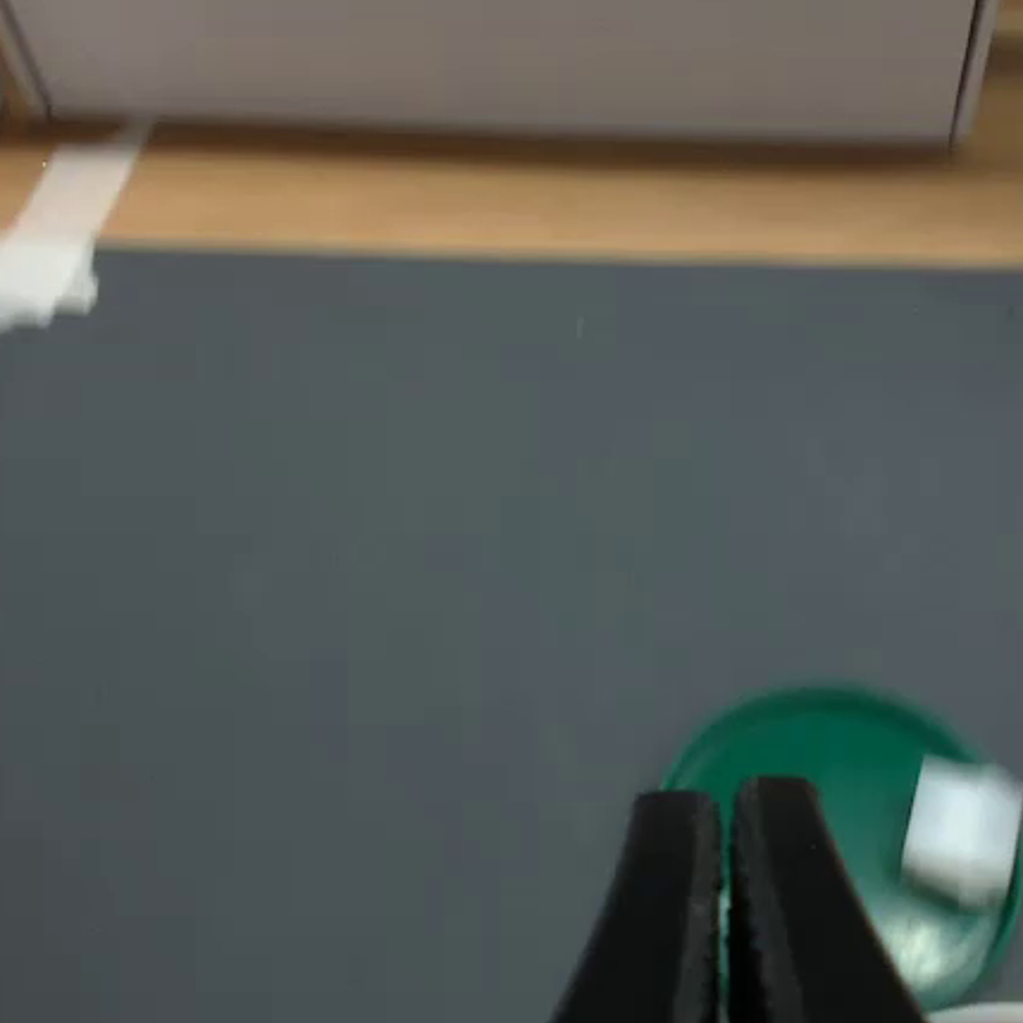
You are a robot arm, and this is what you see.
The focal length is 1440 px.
| the white terminal at (959, 828) est. width (metres) | 0.024 |
| the white terminal at (959, 828) camera depth (metres) | 0.335 |
| depth of the green lid at (826, 747) (metres) | 0.353 |
